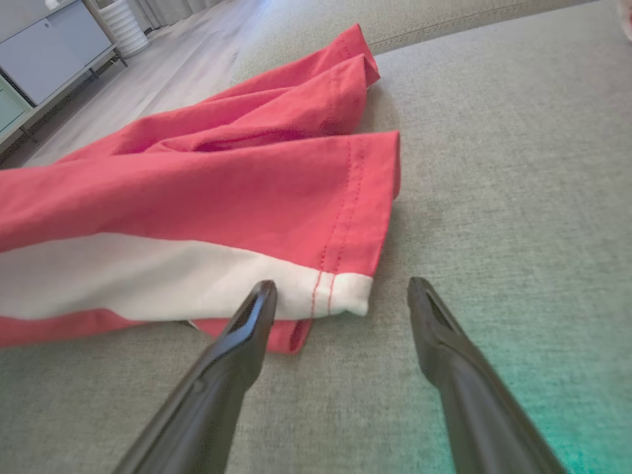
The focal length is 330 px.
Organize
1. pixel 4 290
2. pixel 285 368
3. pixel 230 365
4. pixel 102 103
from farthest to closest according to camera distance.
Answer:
pixel 102 103
pixel 4 290
pixel 285 368
pixel 230 365

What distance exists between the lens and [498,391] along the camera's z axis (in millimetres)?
59

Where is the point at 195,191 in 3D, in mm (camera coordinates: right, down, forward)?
(-43, -16, 122)

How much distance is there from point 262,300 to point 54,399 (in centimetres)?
10.8

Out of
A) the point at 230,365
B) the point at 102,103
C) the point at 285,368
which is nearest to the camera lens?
the point at 230,365

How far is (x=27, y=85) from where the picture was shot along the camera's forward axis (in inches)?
74.38

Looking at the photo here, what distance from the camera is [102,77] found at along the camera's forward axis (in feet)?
8.659

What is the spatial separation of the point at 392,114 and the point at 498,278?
117mm

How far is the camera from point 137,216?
0.123m

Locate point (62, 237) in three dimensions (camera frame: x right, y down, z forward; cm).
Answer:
(-9.3, 0.0, 12.3)

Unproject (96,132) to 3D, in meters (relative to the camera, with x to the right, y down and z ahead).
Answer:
(-1.112, -0.527, 1.735)

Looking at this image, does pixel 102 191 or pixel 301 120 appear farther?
pixel 301 120

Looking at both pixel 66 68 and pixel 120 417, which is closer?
pixel 120 417

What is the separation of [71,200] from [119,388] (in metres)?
0.071

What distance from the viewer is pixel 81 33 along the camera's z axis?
2.259 metres

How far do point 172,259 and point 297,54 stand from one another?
406 millimetres

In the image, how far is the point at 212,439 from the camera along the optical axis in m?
0.062

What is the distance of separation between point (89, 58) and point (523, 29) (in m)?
2.856

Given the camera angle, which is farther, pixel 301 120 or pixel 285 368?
pixel 301 120

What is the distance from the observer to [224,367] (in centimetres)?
7.4

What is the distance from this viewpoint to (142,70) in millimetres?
2326

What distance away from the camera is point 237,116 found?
199 mm

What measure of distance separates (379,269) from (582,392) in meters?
0.068
